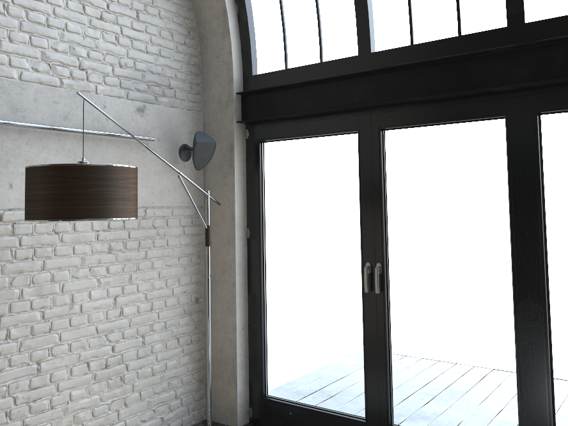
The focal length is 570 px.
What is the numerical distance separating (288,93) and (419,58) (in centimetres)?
105

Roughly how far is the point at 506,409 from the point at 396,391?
952mm

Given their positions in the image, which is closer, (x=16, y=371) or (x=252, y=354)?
(x=16, y=371)

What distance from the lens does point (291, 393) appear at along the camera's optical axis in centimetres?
533

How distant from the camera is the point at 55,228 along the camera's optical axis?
3.60 m

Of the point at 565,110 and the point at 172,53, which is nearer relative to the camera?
the point at 565,110

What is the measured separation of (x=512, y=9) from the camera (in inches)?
132

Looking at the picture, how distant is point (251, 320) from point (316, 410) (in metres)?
0.84

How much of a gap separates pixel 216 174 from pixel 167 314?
116 cm

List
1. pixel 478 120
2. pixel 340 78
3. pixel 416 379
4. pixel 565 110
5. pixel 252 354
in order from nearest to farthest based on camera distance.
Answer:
pixel 565 110 < pixel 478 120 < pixel 340 78 < pixel 252 354 < pixel 416 379

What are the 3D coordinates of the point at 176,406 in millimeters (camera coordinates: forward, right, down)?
(4459, -828, 1477)

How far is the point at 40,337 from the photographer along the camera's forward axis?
11.6ft

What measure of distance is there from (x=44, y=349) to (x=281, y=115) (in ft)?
7.45

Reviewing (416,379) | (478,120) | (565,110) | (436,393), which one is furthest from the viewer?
(416,379)

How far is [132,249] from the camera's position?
4.10 metres

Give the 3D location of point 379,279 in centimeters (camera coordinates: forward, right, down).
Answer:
(394, 65, 45)

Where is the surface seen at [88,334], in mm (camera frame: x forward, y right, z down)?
(3811, -1298, 801)

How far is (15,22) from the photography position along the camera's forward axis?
3.35 m

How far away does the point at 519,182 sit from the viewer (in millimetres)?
3394

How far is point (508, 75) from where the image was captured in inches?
133

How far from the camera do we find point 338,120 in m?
4.10

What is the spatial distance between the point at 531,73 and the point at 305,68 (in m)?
1.62
